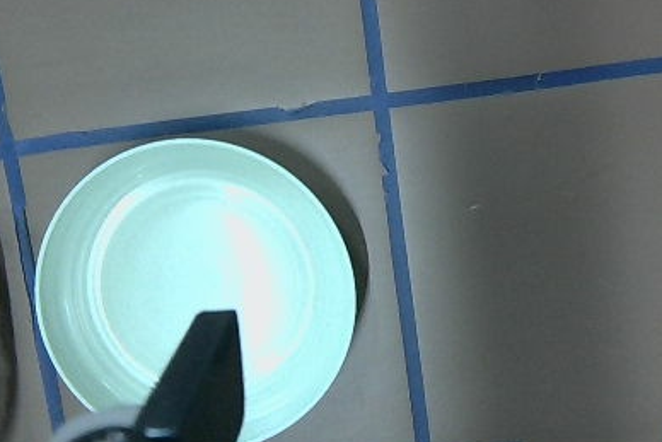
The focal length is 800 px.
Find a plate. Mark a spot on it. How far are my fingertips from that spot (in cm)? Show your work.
Where the fingertips would meet: at (479, 328), depth ≈ 15.9 cm
Plate: at (186, 227), depth ≈ 50.3 cm
Forward = object depth − fingertip depth = 50.3 − 15.9 = 34.4 cm
Right of the fingertips ≈ -15.9 cm
Down from the fingertips ≈ 2.0 cm
Distance = √(forward² + right² + down²) = √(34.4² + (-15.9)² + 2.0²) = 37.9 cm
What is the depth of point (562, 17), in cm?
48.9
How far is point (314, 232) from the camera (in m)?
0.50
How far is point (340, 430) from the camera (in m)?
0.52
